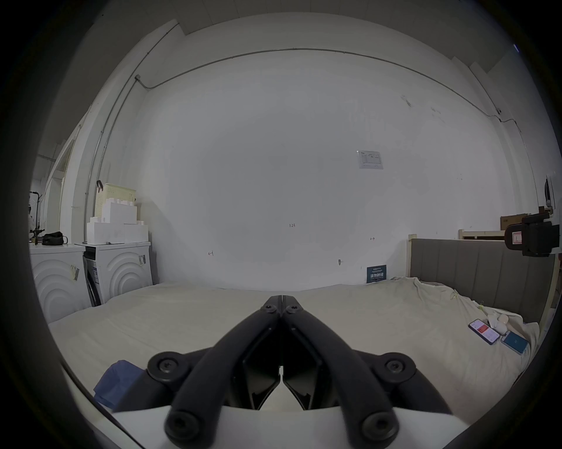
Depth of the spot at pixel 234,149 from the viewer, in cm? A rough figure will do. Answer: Around 125 cm
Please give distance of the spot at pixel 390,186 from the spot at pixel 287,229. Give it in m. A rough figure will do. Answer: Around 0.91 m
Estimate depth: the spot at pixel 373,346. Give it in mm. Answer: Around 402 mm
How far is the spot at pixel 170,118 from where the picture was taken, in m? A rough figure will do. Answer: Around 1.34 m
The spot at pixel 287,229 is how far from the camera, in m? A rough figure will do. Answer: Around 1.19 m
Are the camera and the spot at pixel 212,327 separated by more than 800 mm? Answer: No
